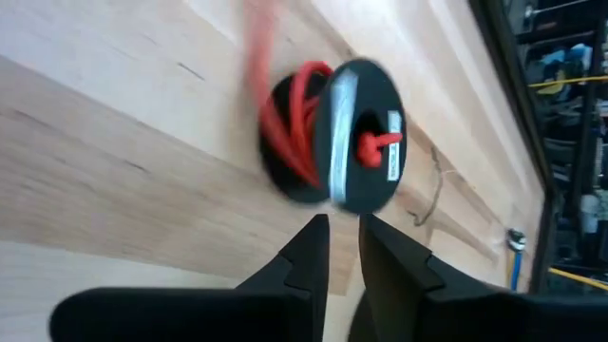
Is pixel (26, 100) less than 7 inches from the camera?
Yes

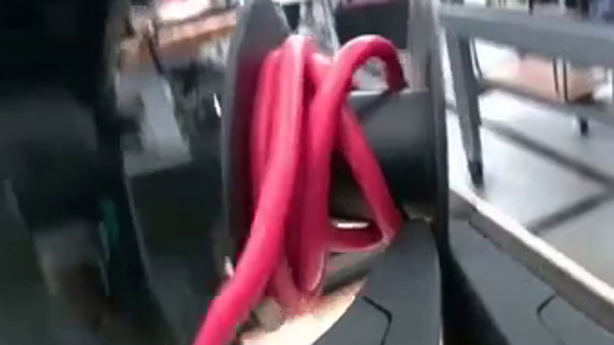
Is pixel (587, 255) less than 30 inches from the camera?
No

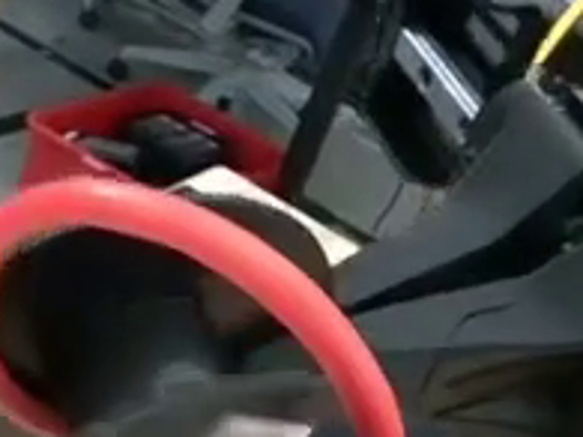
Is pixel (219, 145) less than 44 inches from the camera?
No

